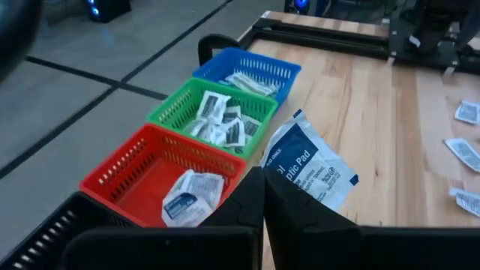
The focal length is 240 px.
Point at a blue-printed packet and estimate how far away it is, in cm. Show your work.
Location: (298, 154)
Endpoints: (274, 133), (349, 188)
Size in pixels = √((349 - 274)² + (188 - 133)²) = 93 px
Physical size ≈ 4.5 cm
Depth = focal length · physical size / size in pixels = 240 · 4.5 / 93 = 11.6 cm
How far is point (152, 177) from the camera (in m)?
0.328
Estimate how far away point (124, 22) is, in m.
3.042
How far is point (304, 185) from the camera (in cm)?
11.3
